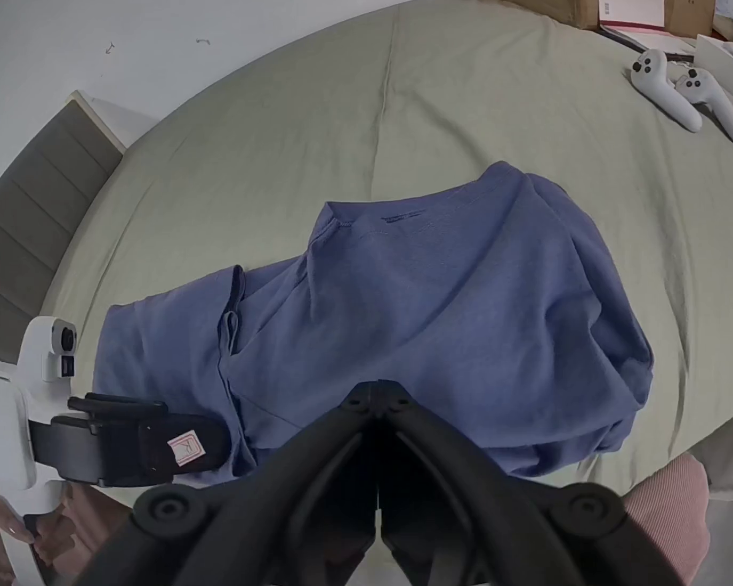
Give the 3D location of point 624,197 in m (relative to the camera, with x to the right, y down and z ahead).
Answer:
(0.200, -0.068, 0.170)

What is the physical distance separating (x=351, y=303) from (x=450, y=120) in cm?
22.4

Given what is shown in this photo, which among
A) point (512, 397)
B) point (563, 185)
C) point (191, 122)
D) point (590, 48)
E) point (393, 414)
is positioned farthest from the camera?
point (191, 122)

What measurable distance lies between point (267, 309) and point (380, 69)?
1.352 ft

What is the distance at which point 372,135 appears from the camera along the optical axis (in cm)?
29.9

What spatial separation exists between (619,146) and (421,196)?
7.96 inches

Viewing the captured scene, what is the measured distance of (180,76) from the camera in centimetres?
77.4

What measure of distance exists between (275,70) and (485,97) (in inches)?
22.78

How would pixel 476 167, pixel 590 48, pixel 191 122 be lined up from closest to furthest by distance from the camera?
pixel 476 167 < pixel 590 48 < pixel 191 122

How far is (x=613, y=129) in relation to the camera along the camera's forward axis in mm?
199

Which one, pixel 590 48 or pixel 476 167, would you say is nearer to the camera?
pixel 476 167

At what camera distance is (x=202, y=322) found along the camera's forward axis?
8.55 inches

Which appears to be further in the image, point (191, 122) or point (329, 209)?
point (191, 122)

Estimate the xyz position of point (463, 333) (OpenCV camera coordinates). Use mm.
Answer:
(45, 19, 135)

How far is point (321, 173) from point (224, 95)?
62.5 centimetres

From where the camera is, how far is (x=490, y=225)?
165mm

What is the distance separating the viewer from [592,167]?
0.627 feet

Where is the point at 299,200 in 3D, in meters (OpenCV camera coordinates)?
(-0.067, -0.090, 0.284)

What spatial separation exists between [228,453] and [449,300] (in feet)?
0.55

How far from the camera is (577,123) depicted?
21.6 cm

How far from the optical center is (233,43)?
0.72 m

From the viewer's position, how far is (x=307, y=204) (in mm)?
276

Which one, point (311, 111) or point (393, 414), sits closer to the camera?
point (393, 414)
